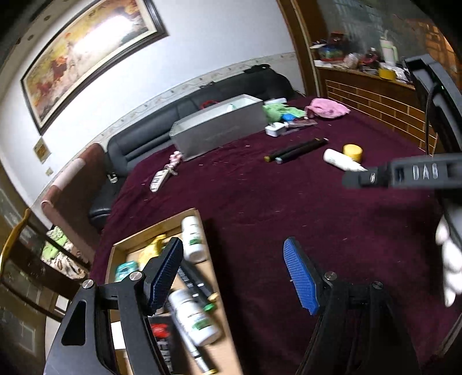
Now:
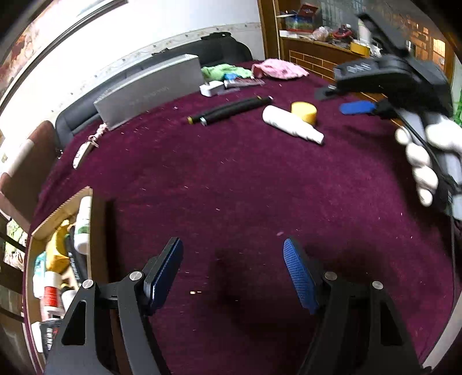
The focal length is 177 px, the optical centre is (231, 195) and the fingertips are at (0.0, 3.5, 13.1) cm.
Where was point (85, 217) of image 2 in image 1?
[194, 231]
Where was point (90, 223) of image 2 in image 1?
[203, 237]
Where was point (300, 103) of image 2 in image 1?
[349, 145]
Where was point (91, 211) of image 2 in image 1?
[200, 227]
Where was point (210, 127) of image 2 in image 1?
[284, 165]
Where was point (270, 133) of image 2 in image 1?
[331, 171]
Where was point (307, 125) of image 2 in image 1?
[356, 163]
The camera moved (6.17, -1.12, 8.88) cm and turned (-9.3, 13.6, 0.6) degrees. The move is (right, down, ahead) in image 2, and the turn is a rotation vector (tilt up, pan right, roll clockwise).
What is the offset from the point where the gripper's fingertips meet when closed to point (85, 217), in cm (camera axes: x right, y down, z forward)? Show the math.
In image 1: (194, 231)
Lens distortion: too large to triangulate
Estimated depth ≈ 16.3 cm
Right of the camera ≈ -18.1 cm
Down from the camera ≈ 2.7 cm
From the fingertips = (right, down, depth) - fingertips = (-18.1, 2.7, 16.3) - (0.0, 3.5, 13.1) = (-18.1, -0.8, 3.2) cm
Between the fingers? no
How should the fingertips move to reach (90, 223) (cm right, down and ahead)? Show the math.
In image 1: (203, 237)
Lens distortion: too large to triangulate
Estimated depth ≈ 15.5 cm
Right of the camera ≈ -16.3 cm
Down from the camera ≈ 3.3 cm
From the fingertips = (right, down, depth) - fingertips = (-16.3, 3.3, 15.5) - (0.0, 3.5, 13.1) = (-16.3, -0.2, 2.4) cm
Between the fingers? no
